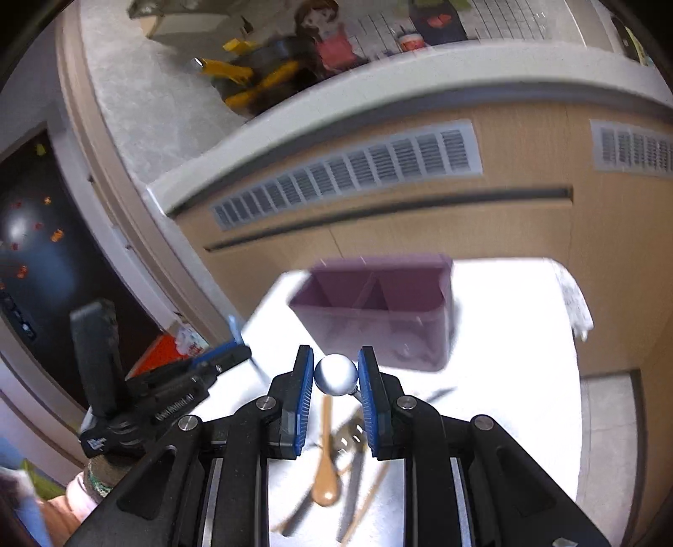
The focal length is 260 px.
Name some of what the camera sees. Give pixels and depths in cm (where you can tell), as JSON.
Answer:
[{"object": "wooden cabinet", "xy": [505, 227], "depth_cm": 32.9}, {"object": "utensil", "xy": [335, 374], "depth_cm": 11.1}, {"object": "sleeve cuff", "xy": [79, 485]}, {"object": "purple bin", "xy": [373, 312]}, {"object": "wooden spoon", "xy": [327, 463], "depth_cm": 22.0}, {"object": "white cloth", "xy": [514, 335], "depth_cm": 25.4}]

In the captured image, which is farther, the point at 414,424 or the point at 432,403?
the point at 432,403

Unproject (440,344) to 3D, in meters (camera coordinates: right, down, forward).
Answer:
(0.102, 0.057, 0.232)

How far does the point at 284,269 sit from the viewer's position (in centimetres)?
60.3

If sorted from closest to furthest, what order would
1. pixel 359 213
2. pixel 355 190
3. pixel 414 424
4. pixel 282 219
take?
pixel 414 424 < pixel 355 190 < pixel 359 213 < pixel 282 219

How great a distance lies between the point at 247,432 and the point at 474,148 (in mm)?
379

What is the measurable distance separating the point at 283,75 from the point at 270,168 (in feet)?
0.913

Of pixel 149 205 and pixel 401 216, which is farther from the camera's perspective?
pixel 149 205

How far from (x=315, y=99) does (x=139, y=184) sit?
59.1 cm

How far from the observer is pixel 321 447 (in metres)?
0.240

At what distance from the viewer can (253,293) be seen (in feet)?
2.412

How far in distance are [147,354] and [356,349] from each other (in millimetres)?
2169

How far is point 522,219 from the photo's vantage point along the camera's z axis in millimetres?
307

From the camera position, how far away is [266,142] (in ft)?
1.211

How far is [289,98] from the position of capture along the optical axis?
20.28 inches

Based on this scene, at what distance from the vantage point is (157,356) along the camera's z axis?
161.2 centimetres

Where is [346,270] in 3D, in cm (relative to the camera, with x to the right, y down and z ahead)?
(1.5, -1.8, 32.2)

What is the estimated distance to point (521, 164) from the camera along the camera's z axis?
0.846 ft
